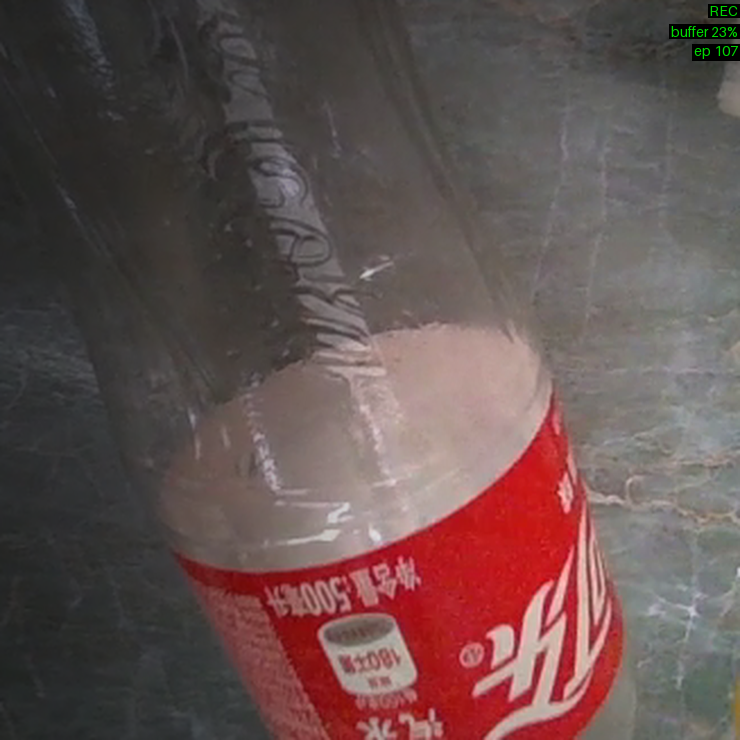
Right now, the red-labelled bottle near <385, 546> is 1.7 cm from the gripper tips.
